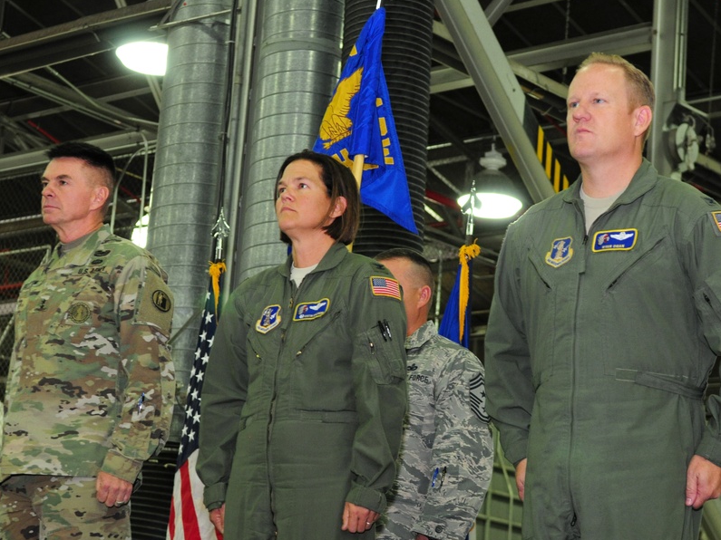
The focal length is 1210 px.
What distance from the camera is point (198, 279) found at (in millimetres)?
6798

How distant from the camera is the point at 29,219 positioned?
55.4 feet

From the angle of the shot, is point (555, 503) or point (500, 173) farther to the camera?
point (500, 173)

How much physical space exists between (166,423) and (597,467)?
5.00ft

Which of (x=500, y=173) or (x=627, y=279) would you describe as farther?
(x=500, y=173)

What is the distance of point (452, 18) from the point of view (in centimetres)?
654

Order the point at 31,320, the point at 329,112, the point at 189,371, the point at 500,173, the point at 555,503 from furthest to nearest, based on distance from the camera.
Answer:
1. the point at 500,173
2. the point at 189,371
3. the point at 329,112
4. the point at 31,320
5. the point at 555,503

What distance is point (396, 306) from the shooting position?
3.47 metres

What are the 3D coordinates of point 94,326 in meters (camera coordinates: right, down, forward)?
(-0.83, 0.18, 3.78)

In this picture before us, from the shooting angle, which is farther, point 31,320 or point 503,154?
point 503,154

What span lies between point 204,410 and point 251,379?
0.77 feet

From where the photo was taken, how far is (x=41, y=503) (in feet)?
11.7

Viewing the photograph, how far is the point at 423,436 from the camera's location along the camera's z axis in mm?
4206

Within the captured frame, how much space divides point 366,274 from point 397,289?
108mm

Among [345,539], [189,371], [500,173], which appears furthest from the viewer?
[500,173]

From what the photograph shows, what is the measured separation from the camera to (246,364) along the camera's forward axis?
363 centimetres

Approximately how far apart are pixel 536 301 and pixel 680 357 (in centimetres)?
39

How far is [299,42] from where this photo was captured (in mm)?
6030

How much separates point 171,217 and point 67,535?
11.8 ft

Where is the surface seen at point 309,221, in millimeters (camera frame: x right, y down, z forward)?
(-150, -143, 3560)

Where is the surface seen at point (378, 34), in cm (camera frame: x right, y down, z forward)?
(8, -102, 525)

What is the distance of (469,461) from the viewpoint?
4079mm

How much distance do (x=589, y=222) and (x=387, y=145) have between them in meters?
2.32
